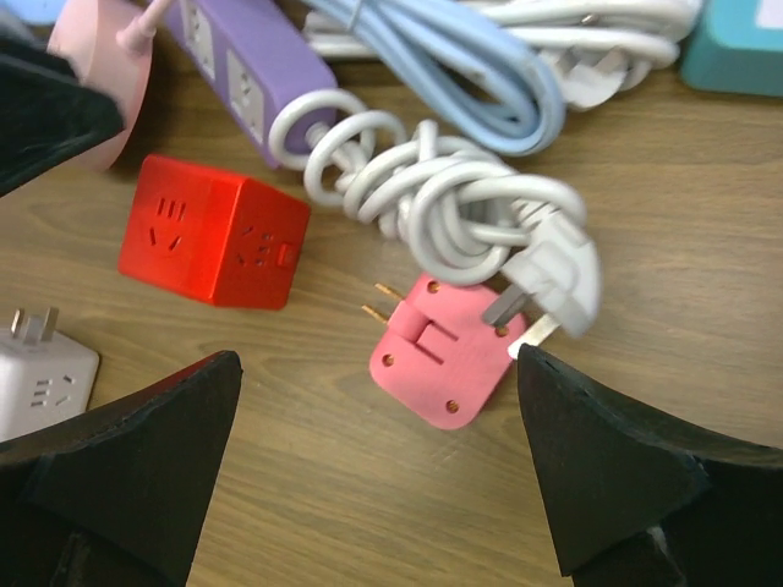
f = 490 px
### Is the x-value of the purple power strip larger than that of the pink round socket in the image?
yes

### To help a person at the camera spot the purple power strip, should I tell them it's left or right of the pink round socket?
right

### Measuring the red cube adapter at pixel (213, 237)'s sideways offset from the gripper along the camera's left-to-right axis, is it negative or positive?
negative

### With y measured upward from the image's bottom edge, which of the red cube adapter or the pink round socket comes first when sorting by y ascending?
the red cube adapter

### With y measured upward from the image's bottom edge, which of the red cube adapter or the purple power strip comes first when sorting by y descending?
the purple power strip

### To spot the red cube adapter near the end of an edge-to-edge sweep of the photo, should the sweep begin at the left or right edge?
right

